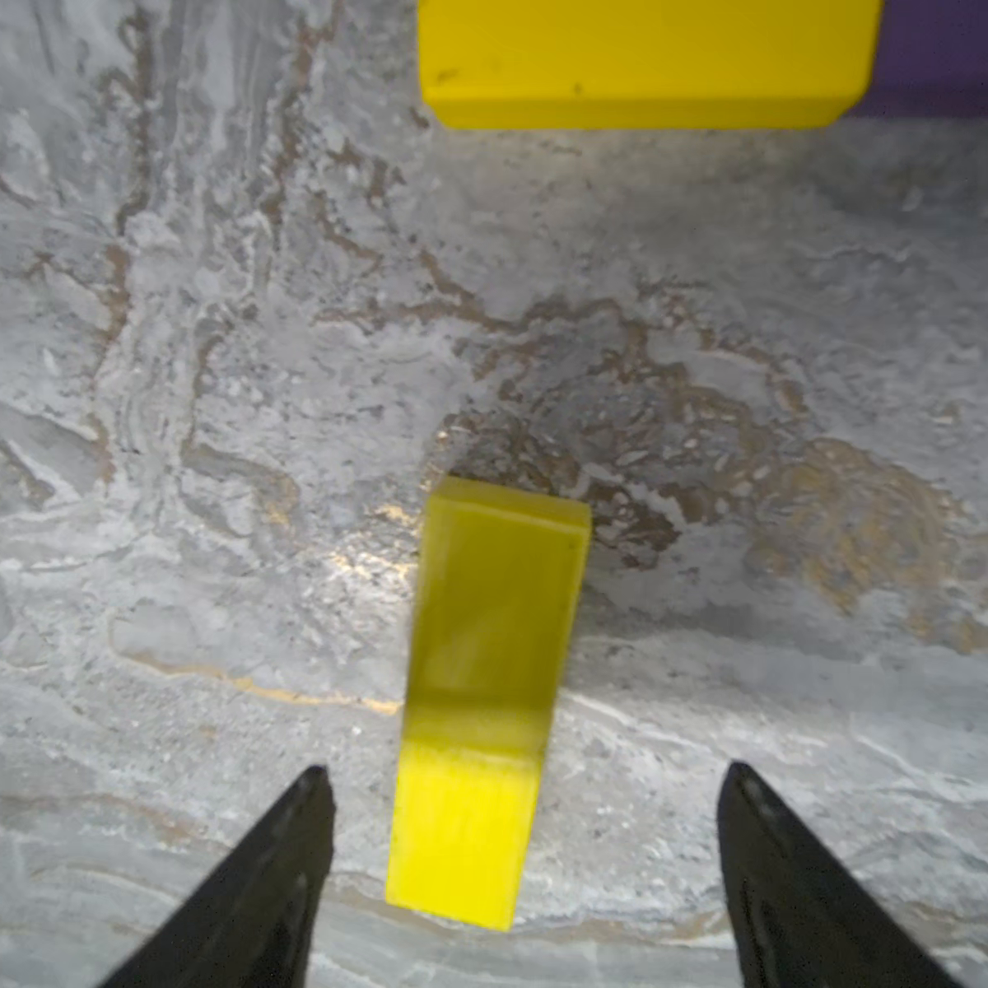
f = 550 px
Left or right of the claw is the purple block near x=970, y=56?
Hmm, right.
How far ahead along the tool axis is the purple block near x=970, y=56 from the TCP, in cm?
Around 2.5 cm to go.
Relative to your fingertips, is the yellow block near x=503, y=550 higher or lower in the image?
In the image, the yellow block near x=503, y=550 appears higher than the fingertips.
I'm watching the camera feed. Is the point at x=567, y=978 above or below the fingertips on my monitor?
The point at x=567, y=978 appears below the fingertips in the frame.
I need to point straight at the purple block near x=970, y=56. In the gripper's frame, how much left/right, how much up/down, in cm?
The gripper should go 5.6 cm to the right and 10.2 cm up.
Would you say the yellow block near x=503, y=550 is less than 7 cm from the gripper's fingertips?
Yes.
